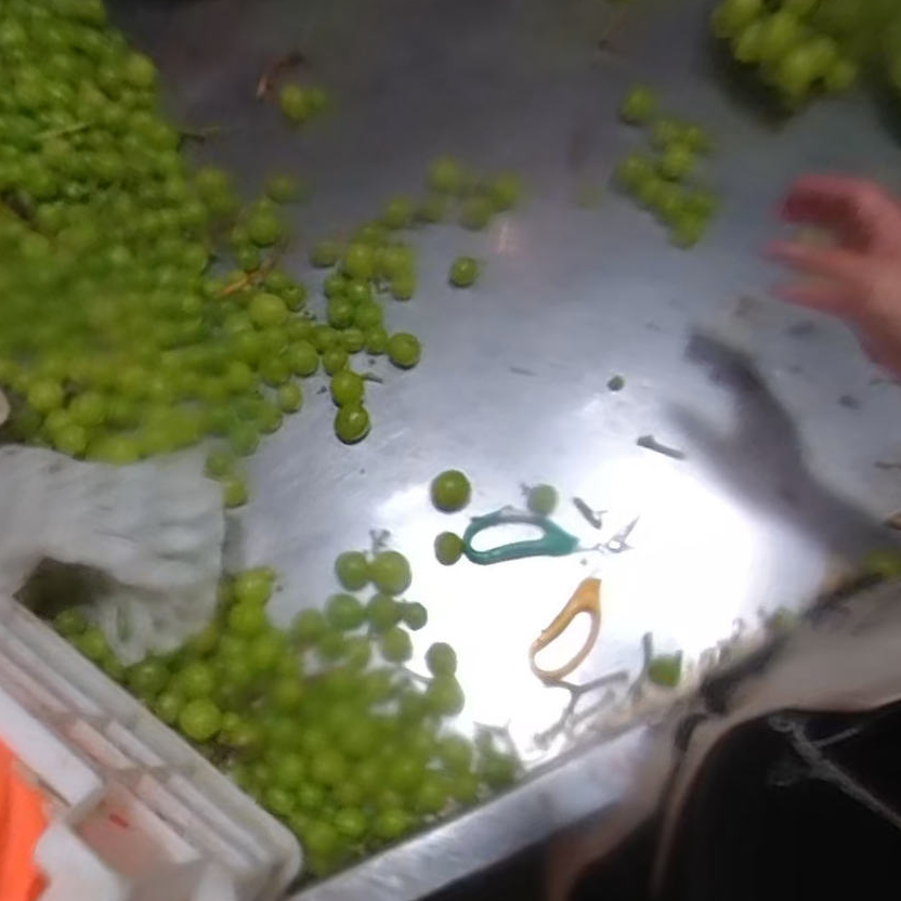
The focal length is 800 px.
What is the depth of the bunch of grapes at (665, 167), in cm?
65.4
